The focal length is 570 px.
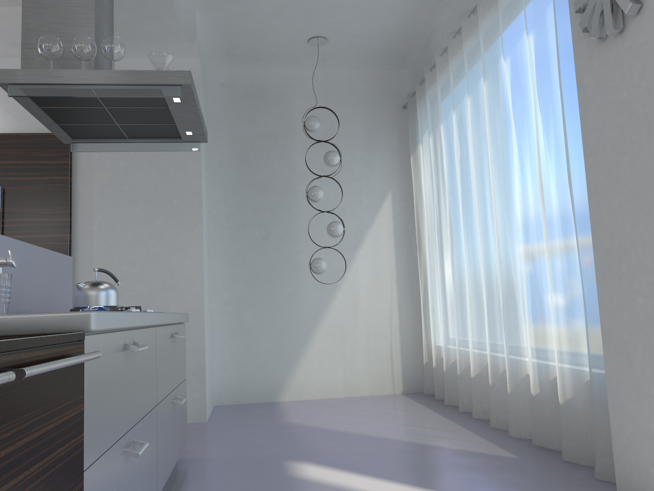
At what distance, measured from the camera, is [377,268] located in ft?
19.7

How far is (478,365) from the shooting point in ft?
14.2

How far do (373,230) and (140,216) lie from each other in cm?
240

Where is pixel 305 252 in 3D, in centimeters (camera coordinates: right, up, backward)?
(-22, -7, -592)

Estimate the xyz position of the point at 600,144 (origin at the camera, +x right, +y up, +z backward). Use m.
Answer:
(1.27, 0.47, -2.63)

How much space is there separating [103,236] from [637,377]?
4.11 metres

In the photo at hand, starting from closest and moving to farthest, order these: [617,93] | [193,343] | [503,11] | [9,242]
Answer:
[617,93]
[9,242]
[503,11]
[193,343]

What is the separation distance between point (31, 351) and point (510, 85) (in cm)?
327

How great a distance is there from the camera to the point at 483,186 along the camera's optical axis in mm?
4171

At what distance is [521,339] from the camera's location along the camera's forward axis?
12.1 feet

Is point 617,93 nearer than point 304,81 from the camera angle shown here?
Yes

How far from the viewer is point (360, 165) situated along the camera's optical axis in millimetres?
6109

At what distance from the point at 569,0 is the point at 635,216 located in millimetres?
1195

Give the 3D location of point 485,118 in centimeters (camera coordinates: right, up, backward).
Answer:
(117, 93, -417)

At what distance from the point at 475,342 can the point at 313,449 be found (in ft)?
5.05

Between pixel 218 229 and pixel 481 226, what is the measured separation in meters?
2.81

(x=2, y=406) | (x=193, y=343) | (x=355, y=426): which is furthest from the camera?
(x=193, y=343)

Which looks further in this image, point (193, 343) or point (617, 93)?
point (193, 343)

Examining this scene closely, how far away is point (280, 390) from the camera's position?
5722 mm

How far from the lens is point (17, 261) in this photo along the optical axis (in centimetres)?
280

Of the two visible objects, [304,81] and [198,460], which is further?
[304,81]

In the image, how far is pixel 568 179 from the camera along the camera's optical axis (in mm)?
2992

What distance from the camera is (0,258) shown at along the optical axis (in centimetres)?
212
